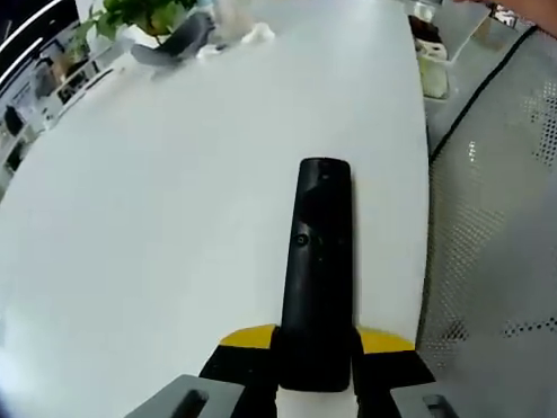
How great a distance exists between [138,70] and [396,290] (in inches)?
26.43

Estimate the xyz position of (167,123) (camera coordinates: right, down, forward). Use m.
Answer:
(-0.141, -0.103, 0.259)

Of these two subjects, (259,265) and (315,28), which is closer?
(259,265)

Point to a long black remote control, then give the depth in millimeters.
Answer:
[312, 267], 123 millimeters

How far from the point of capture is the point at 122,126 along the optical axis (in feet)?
0.95

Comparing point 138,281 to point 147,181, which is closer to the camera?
point 138,281

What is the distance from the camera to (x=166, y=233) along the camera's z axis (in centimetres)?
17.2

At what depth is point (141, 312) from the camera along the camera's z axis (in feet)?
0.46

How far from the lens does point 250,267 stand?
5.81 inches

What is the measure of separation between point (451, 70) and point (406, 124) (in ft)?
2.76

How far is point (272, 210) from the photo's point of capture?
168 mm

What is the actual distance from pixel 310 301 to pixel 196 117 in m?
0.23

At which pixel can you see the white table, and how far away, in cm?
[150,188], 20.2 cm

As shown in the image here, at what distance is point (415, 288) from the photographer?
12.0cm

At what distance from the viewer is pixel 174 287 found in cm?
14.8

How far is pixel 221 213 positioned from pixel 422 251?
14.2 centimetres

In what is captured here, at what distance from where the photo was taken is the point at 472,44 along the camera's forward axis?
52.5cm

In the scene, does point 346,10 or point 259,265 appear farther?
point 346,10

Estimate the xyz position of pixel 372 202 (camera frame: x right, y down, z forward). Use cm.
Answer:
(6.6, -0.5, 15.8)
